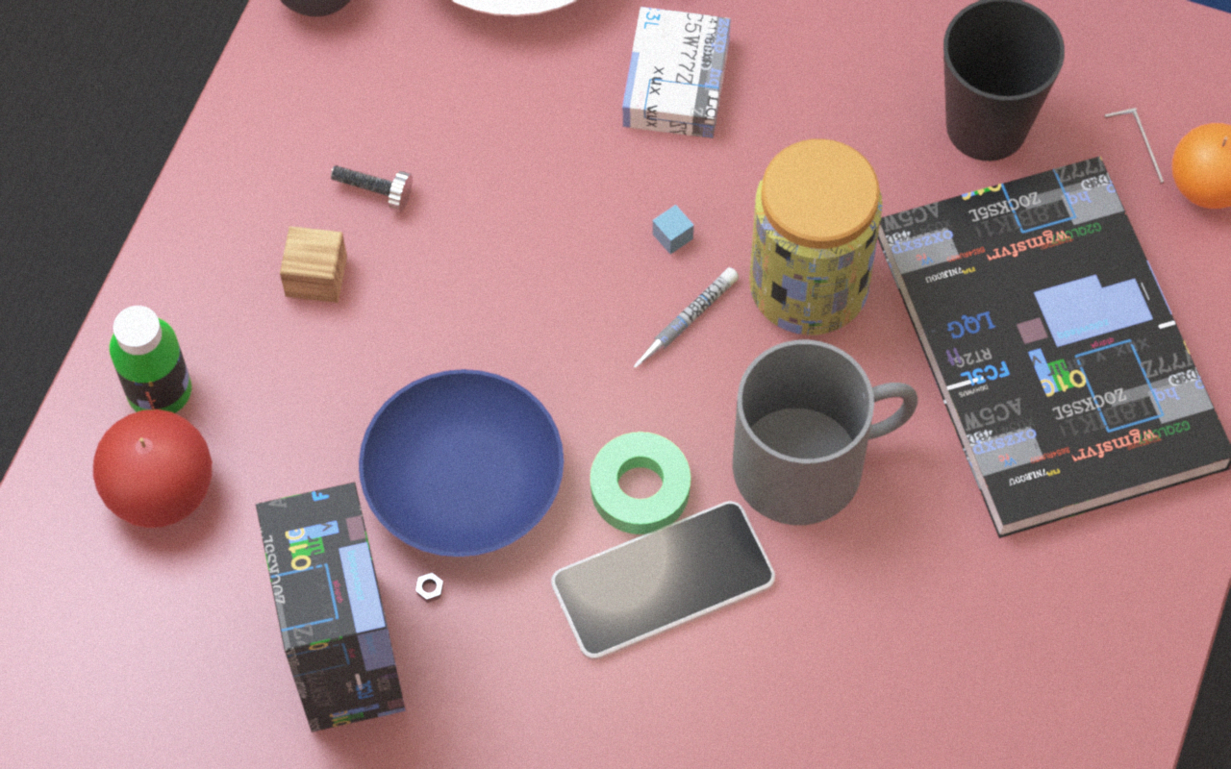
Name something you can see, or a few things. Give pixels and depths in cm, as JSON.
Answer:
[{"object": "nut", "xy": [429, 580], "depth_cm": 185.4}, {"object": "bolt", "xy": [378, 185], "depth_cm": 197.2}]

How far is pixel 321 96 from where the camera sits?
2026mm

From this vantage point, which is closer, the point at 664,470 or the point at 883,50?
the point at 664,470

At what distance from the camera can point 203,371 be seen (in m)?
1.929

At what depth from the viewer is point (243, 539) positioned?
6.145 feet

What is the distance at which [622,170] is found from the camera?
78.61 inches

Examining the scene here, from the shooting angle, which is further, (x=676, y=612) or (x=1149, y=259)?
(x=1149, y=259)

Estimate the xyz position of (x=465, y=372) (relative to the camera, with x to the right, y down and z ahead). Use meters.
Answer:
(-0.103, -0.008, 1.891)

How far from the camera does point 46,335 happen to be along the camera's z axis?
2973 millimetres

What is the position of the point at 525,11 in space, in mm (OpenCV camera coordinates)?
(-65, -272, 2008)

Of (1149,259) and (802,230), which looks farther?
(1149,259)

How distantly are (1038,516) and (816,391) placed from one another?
17.2 cm

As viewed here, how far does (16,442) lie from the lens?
2918mm

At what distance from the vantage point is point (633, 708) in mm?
1819

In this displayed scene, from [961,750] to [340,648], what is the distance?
0.418 meters

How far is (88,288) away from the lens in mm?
2997

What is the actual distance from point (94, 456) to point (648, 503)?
372 mm

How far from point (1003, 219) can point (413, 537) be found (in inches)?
18.74
